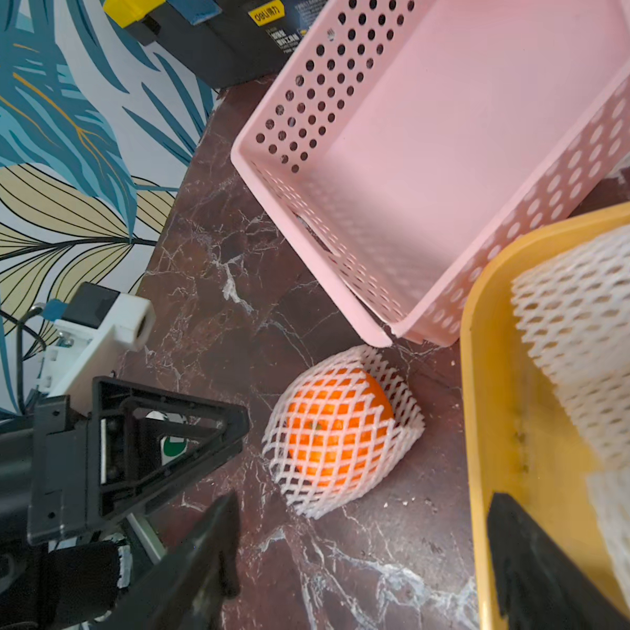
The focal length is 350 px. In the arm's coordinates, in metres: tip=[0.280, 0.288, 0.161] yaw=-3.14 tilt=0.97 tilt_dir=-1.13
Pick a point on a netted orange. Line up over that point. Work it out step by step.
Netted orange: pixel (338, 432)
Spot straight below the gripper: (493, 485)
Gap right in the image ≈ -0.071 m
Gap up in the image ≈ 0.026 m
Image right, in the arm's axes = (cos(yaw), sin(yaw)) = (cos(-3.14), sin(-3.14)) = (-1.000, -0.002)
Image up, in the arm's axes = (-sin(yaw), cos(yaw)) = (0.002, -1.000)
Move = gap right × image right + gap up × image up = -0.071 × (-1.000, -0.002) + 0.026 × (0.002, -1.000) = (0.071, -0.026) m
Target = tip + move = (0.280, 0.288) + (0.071, -0.026) = (0.351, 0.262) m
Distance to move = √(0.071² + (-0.026)²) = 0.076 m
Already lined up (within 0.02 m)? 0.076 ≥ 0.02, so no
